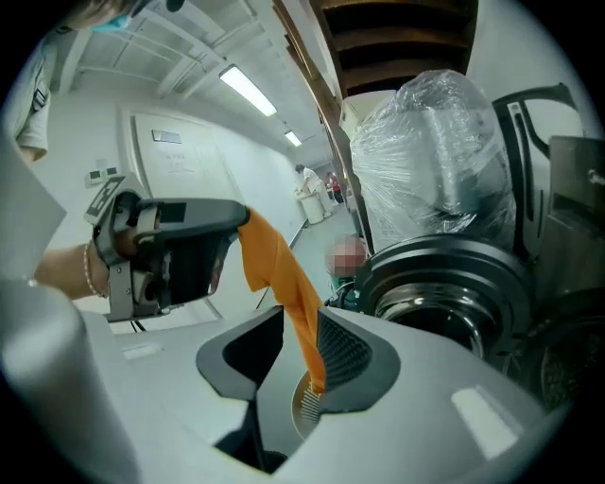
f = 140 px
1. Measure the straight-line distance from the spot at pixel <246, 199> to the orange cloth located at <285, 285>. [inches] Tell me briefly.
Looks like 70.8 inches.
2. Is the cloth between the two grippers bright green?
No, the cloth is orange.
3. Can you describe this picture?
A fisheye view of a white room shows two grippers with a piece of orange cloth between them, a bulky plastic-wrapped item and round dark machine parts on the right, and people in the background.
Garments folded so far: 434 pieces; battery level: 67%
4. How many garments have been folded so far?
434 pieces
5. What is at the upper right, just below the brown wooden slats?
It's a bulky item wrapped in clear plastic.
